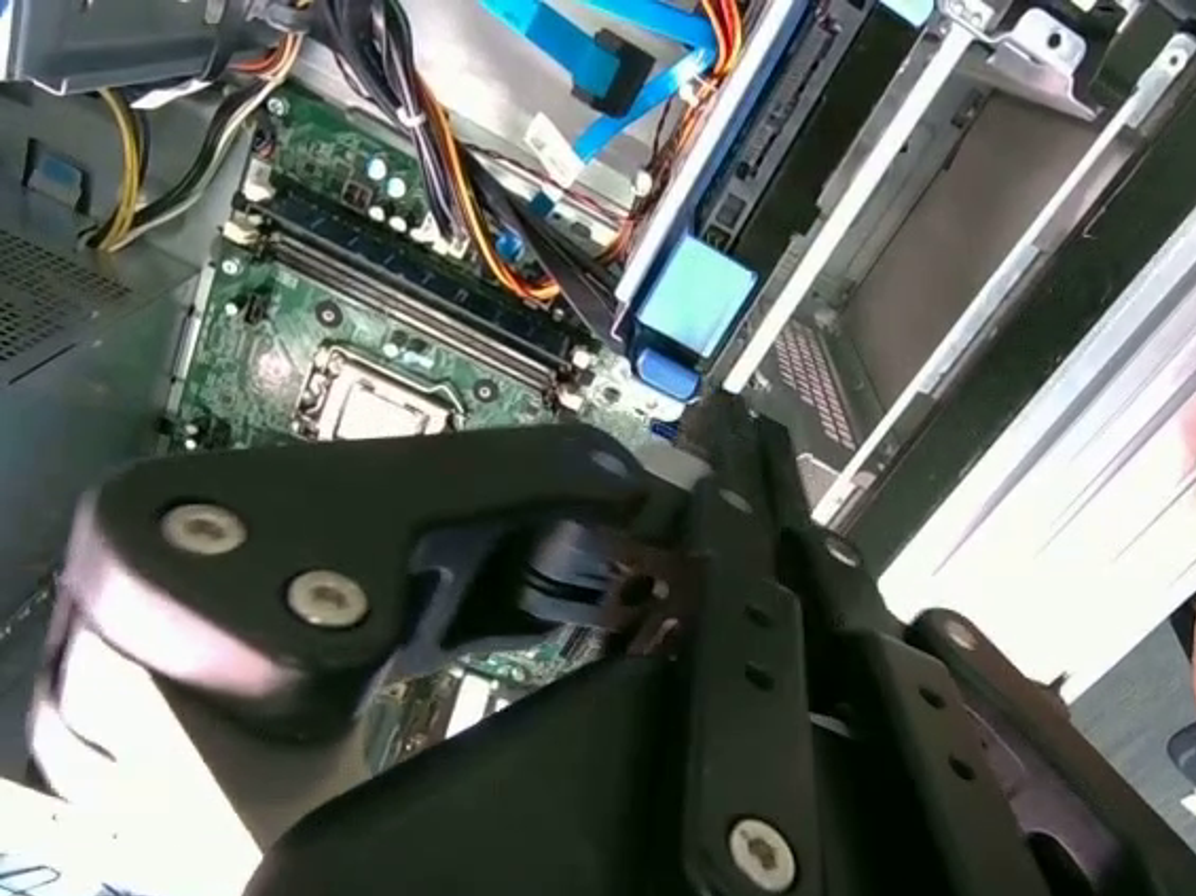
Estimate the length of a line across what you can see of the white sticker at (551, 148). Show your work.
Actual span ~ 2.6 cm
Endpoints: (532, 120), (574, 181)
Span in pixels = sqrt((574 - 532)**2 + (181 - 120)**2) = 74 px
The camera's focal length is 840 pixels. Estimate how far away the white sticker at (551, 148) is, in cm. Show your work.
Depth = focal length * actual span / span in pixels = 840 * 2.6 / 74 = 29.5 cm
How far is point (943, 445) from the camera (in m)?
0.22
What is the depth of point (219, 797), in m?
0.07
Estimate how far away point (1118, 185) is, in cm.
18.9
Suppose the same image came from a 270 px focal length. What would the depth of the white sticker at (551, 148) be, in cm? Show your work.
Depth = focal length * actual span / span in pixels = 270 * 2.6 / 74 = 9.5 cm
